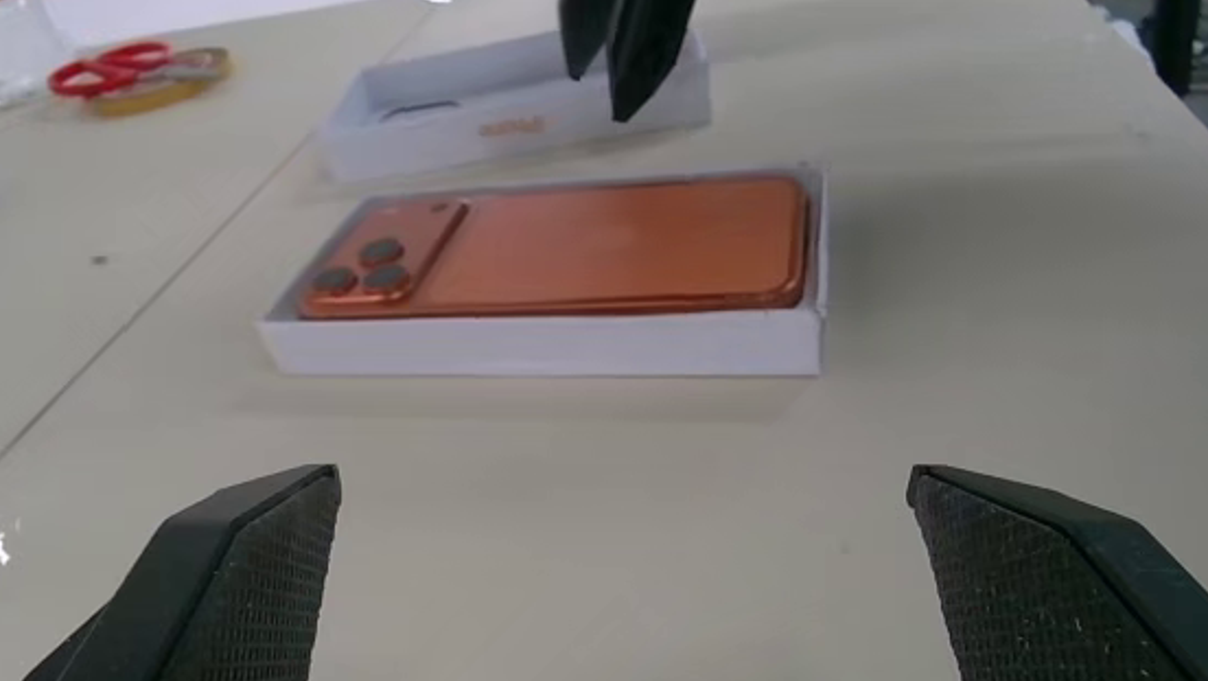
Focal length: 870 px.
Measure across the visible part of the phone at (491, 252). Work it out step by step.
Actual size ≈ 15.9 cm
Opposite edges: (322, 259), (806, 240)
Size in the image = √((806 − 322)² + (259 − 240)²) = 484 px
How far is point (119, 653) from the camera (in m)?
0.06
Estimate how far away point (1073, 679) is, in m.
0.07
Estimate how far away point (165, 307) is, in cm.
33.7
